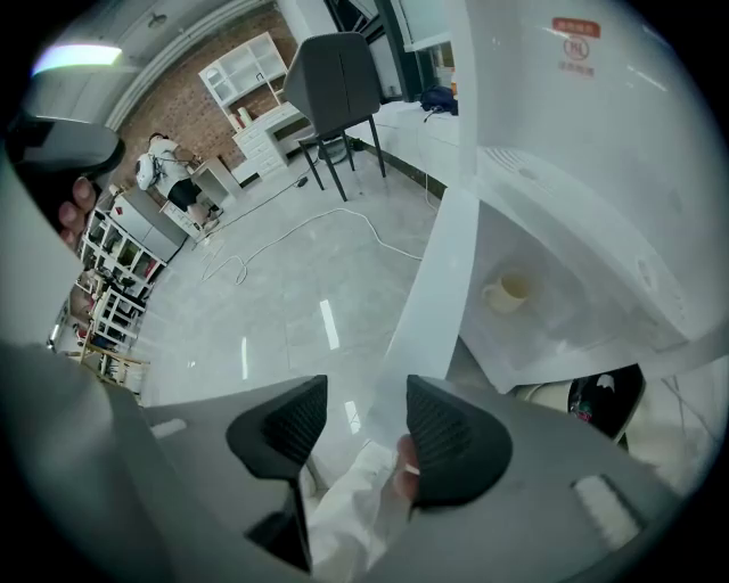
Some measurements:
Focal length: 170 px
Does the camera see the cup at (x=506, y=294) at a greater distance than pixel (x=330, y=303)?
No
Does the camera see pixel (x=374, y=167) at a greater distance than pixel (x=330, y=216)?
Yes
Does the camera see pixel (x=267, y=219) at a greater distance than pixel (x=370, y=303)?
Yes
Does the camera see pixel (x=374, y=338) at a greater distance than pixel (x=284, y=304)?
No
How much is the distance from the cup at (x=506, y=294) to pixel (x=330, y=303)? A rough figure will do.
22 inches
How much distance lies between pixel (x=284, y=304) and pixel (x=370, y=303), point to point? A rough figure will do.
15 inches
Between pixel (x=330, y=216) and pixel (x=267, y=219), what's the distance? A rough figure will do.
27 inches
